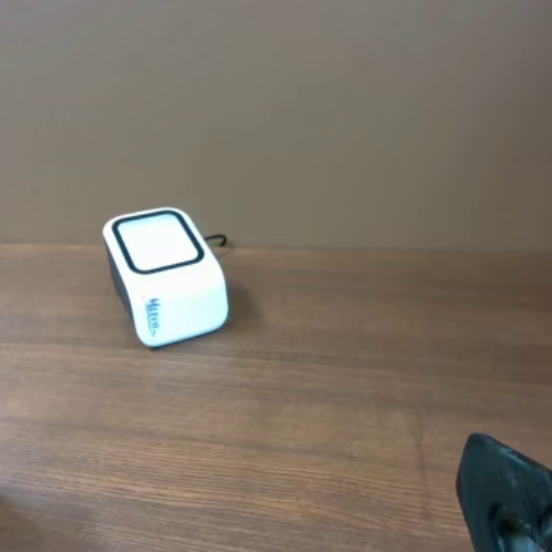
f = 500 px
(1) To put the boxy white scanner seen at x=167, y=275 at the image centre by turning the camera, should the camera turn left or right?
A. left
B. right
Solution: A
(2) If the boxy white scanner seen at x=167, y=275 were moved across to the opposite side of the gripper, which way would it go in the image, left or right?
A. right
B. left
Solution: A
